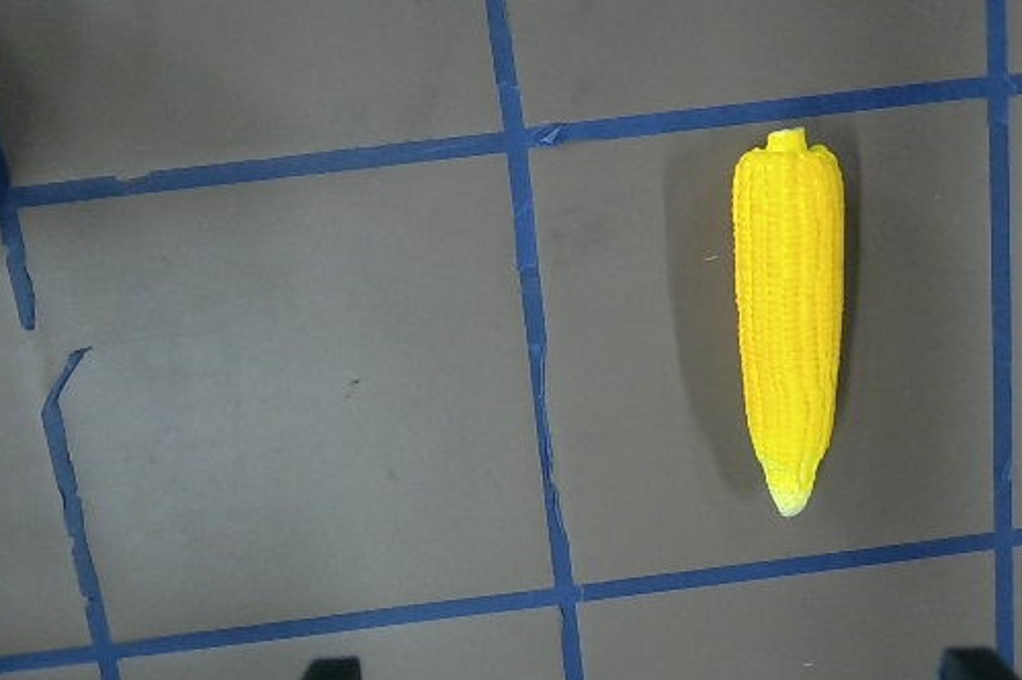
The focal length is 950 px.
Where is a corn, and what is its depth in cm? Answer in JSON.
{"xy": [787, 191], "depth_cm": 42.3}
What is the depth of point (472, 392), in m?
0.48
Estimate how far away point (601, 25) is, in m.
0.45
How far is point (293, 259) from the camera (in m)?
0.46
